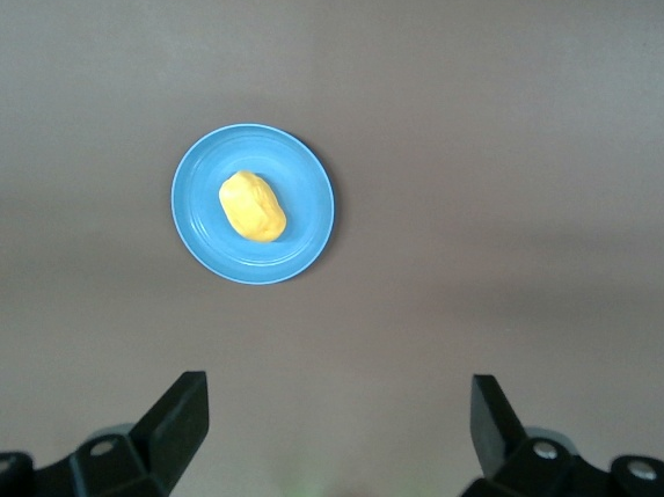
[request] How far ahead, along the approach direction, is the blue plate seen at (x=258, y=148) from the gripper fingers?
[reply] 39.7 cm forward.
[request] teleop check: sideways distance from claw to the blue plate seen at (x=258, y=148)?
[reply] Roughly 12.5 cm left.
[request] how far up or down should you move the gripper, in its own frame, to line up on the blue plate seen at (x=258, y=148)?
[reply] It's 10.2 cm up.
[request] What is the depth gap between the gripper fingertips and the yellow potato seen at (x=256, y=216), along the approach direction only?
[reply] Around 36.0 cm forward.
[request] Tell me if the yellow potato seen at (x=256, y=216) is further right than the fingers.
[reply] no
